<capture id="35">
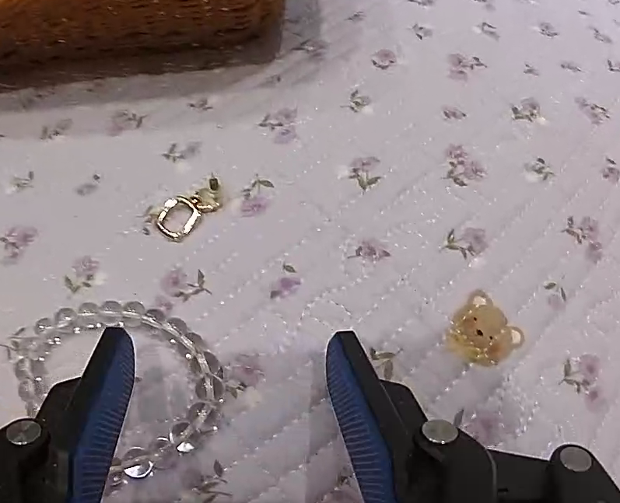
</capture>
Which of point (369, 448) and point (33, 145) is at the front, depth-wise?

point (369, 448)

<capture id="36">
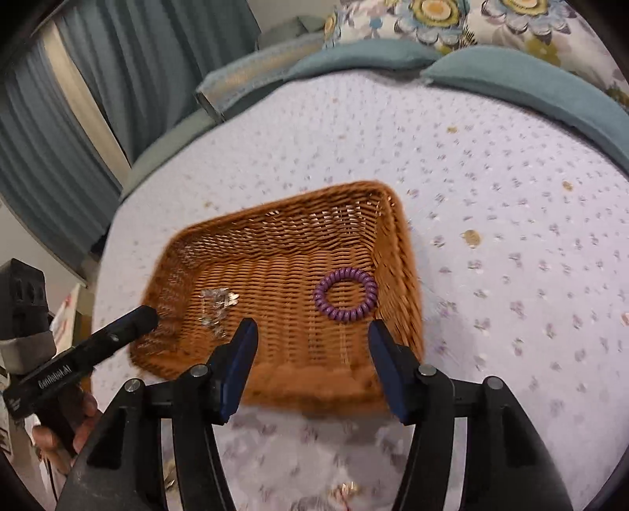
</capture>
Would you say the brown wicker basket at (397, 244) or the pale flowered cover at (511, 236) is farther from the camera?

pale flowered cover

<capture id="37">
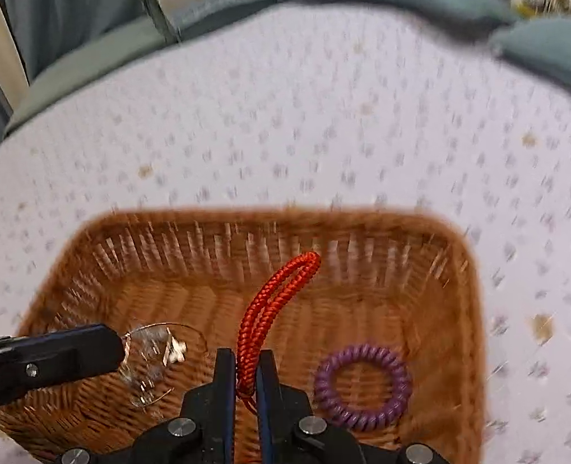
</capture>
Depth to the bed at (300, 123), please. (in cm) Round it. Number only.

41

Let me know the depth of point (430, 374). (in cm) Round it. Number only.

16

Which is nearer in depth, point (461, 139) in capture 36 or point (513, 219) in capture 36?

point (513, 219) in capture 36

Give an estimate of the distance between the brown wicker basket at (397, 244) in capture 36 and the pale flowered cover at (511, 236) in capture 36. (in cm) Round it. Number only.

15

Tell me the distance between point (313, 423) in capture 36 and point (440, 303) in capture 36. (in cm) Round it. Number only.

15

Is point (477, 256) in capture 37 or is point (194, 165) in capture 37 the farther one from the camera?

point (194, 165) in capture 37

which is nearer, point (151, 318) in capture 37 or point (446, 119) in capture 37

point (151, 318) in capture 37

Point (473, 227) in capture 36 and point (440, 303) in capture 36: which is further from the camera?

point (473, 227) in capture 36

